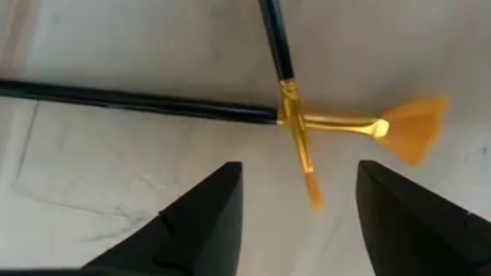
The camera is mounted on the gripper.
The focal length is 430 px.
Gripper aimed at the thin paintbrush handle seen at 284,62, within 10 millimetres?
nope
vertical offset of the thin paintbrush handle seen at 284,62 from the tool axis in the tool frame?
27 millimetres up
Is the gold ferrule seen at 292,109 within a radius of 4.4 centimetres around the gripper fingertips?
yep
